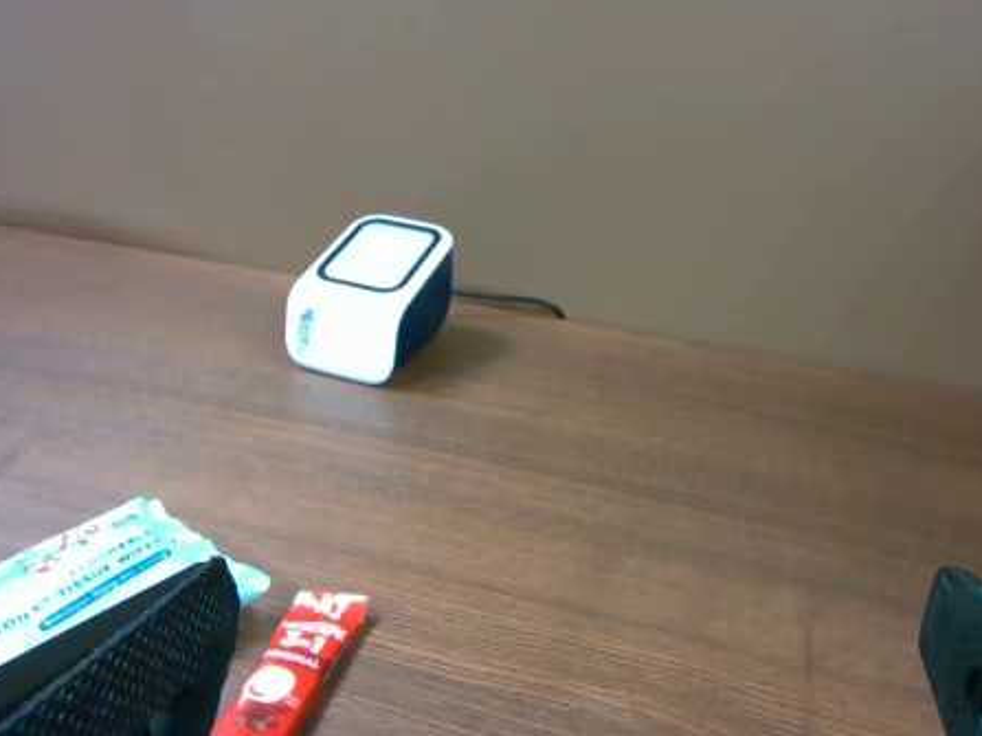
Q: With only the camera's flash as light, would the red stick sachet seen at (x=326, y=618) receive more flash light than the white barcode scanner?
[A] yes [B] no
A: A
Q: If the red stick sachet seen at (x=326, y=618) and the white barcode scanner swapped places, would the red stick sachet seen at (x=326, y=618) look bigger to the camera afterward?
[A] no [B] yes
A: A
